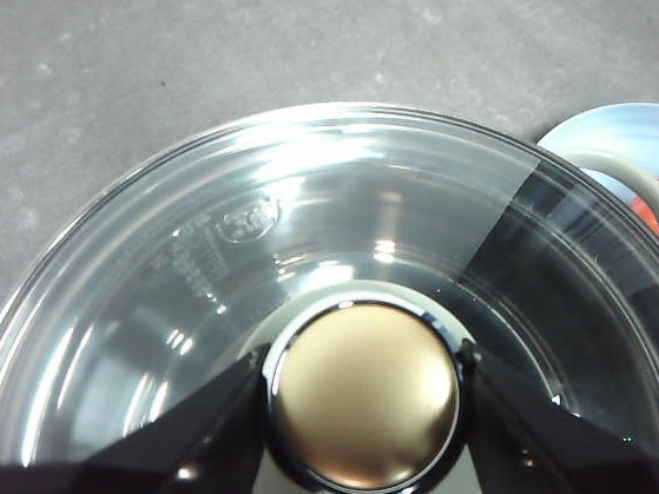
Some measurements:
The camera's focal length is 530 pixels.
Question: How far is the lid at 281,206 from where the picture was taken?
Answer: 21.8 cm

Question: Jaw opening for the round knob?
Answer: 3.8 cm

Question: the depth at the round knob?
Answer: 11.2 cm

